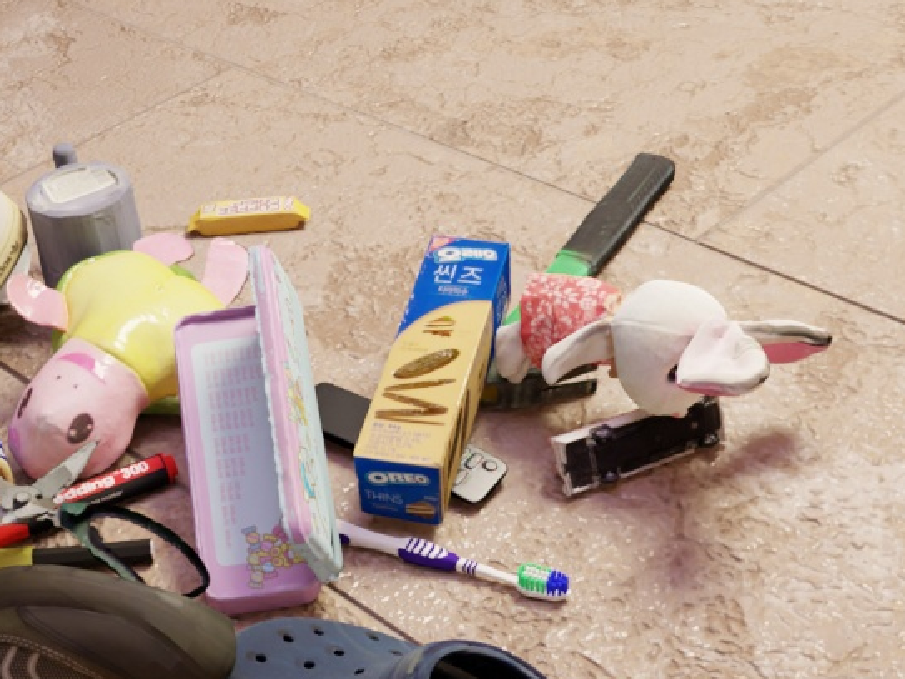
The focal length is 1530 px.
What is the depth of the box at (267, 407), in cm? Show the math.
Endpoints: (250, 246), (302, 605)
Real size ≈ 21.7 cm
Apparent size = sqrt((302 - 250)^2 + (605 - 246)^2) = 363 px
Depth = focal length * real size / apparent size = 1530 * 21.7 / 363 = 91.5 cm
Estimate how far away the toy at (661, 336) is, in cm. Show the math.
Endpoints: (529, 279), (829, 347)
Real size ≈ 18.6 cm
Apparent size = sqrt((829 - 529)^2 + (347 - 279)^2) = 308 px
Depth = focal length * real size / apparent size = 1530 * 18.6 / 308 = 92.4 cm
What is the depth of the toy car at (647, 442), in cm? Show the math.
Endpoints: (556, 469), (723, 417)
Real size ≈ 10.9 cm
Apparent size = sqrt((723 - 556)^2 + (469 - 417)^2) = 175 px
Depth = focal length * real size / apparent size = 1530 * 10.9 / 175 = 95.3 cm
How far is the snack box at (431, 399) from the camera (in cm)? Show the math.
Endpoints: (480, 239), (387, 518)
Real size ≈ 18.6 cm
Apparent size = sqrt((480 - 387)^2 + (518 - 239)^2) = 294 px
Depth = focal length * real size / apparent size = 1530 * 18.6 / 294 = 96.8 cm
